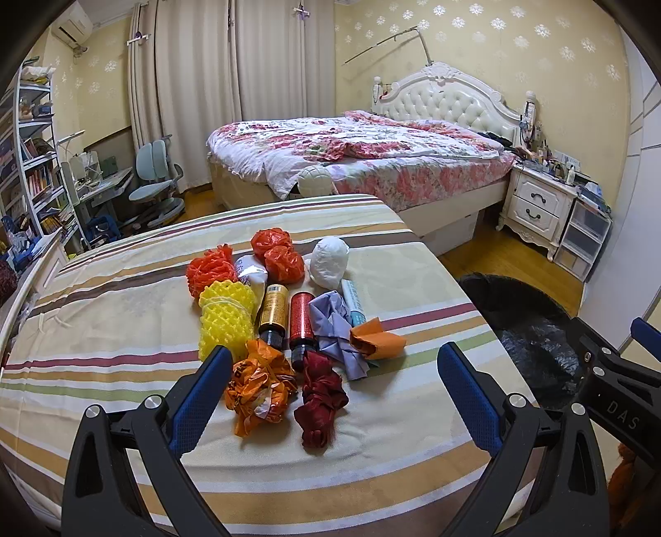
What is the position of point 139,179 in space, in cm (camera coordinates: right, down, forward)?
(-201.5, -102.1, 190.2)

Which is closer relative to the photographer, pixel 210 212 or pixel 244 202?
pixel 244 202

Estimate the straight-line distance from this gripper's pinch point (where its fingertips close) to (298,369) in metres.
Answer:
0.07

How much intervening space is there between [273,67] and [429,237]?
8.728ft

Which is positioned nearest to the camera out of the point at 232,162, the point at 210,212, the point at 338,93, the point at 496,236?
the point at 232,162

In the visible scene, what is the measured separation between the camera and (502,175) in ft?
4.32

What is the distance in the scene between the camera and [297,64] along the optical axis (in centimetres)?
222.2

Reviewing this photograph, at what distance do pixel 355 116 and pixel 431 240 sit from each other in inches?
67.92

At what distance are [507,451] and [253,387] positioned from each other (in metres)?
0.14

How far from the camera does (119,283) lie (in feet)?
0.92

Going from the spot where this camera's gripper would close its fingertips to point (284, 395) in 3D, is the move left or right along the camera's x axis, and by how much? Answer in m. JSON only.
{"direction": "left", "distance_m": 0.032}

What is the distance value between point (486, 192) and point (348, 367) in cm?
159.7

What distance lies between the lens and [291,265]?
0.858 feet

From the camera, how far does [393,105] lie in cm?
232.6

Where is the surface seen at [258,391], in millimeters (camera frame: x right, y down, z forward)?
(-46, 70, 141)

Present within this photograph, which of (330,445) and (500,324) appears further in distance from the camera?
(500,324)

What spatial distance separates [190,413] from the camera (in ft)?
0.22

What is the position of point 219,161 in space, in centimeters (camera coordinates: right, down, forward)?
(-64.3, -65.9, 122.0)

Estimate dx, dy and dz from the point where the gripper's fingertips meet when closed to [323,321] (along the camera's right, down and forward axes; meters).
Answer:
(-0.008, -0.001, 0.066)

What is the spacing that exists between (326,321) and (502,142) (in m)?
2.07

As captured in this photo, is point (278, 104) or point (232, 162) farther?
point (278, 104)

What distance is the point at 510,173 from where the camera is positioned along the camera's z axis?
139.8 cm

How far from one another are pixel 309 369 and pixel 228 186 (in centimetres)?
177.6

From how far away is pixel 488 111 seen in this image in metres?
1.53

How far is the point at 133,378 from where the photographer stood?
169mm

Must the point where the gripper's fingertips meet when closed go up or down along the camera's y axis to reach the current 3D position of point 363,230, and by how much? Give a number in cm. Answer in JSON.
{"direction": "up", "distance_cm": 10.3}

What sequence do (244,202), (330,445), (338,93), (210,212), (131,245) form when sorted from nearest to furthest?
1. (330,445)
2. (131,245)
3. (244,202)
4. (210,212)
5. (338,93)
